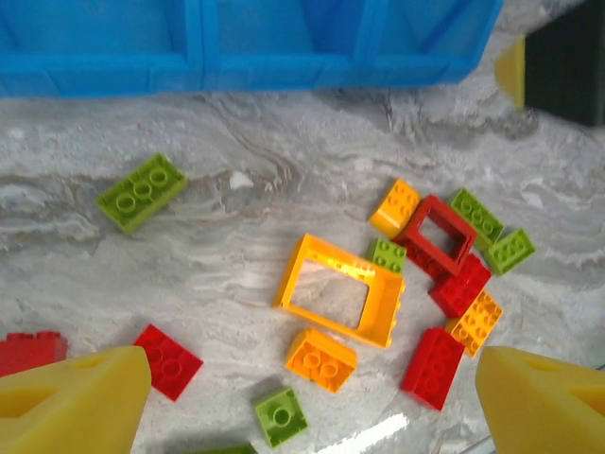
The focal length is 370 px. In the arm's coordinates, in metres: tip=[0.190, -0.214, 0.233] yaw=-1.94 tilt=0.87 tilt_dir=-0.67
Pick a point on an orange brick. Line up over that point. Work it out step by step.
Orange brick: at (321, 359)
Spot straight below the gripper: (217, 369)
Error right in the image ≈ 0.078 m
Error up in the image ≈ 0.008 m
Image right, in the arm's axes = (cos(yaw), sin(yaw)) = (cos(-1.94), sin(-1.94)) = (-0.361, -0.933)
Image up, in the arm's axes = (-sin(yaw), cos(yaw)) = (0.933, -0.361)
Move = error right · image right + error up · image up = 0.078 · (-0.361, -0.933) + 0.008 · (0.933, -0.361) = (-0.021, -0.076) m
Target = tip + move = (0.190, -0.214) + (-0.021, -0.076) = (0.169, -0.290) m
Distance to move = √((-0.021)² + (-0.076)²) = 0.079 m
Lined up to begin with (within 0.02 m)? 0.079 ≥ 0.02, so no
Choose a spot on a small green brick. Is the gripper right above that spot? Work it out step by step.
Small green brick: at (281, 416)
Spot straight below the gripper: (217, 369)
Error right in the image ≈ 0.048 m
Error up in the image ≈ -0.033 m
Image right, in the arm's axes = (cos(yaw), sin(yaw)) = (cos(-1.94), sin(-1.94)) = (-0.361, -0.933)
Image up, in the arm's axes = (-sin(yaw), cos(yaw)) = (0.933, -0.361)
Move = error right · image right + error up · image up = 0.048 · (-0.361, -0.933) + (-0.033) · (0.933, -0.361) = (-0.048, -0.033) m
Target = tip + move = (0.190, -0.214) + (-0.048, -0.033) = (0.142, -0.247) m
Distance to move = √((-0.048)² + (-0.033)²) = 0.058 m
Lined up (within 0.02 m)? 0.058 ≥ 0.02, so no
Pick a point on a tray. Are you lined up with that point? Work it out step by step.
Tray: at (247, 66)
Spot straight below the gripper: (217, 369)
Error right in the image ≈ -0.004 m
Error up in the image ≈ 0.242 m
Image right, in the arm's axes = (cos(yaw), sin(yaw)) = (cos(-1.94), sin(-1.94)) = (-0.361, -0.933)
Image up, in the arm's axes = (-sin(yaw), cos(yaw)) = (0.933, -0.361)
Move = error right · image right + error up · image up = -0.004 · (-0.361, -0.933) + 0.242 · (0.933, -0.361) = (0.227, -0.084) m
Target = tip + move = (0.190, -0.214) + (0.227, -0.084) = (0.417, -0.298) m
Distance to move = √(0.227² + (-0.084)²) = 0.242 m
Lined up (within 0.02 m)? 0.242 ≥ 0.02, so no
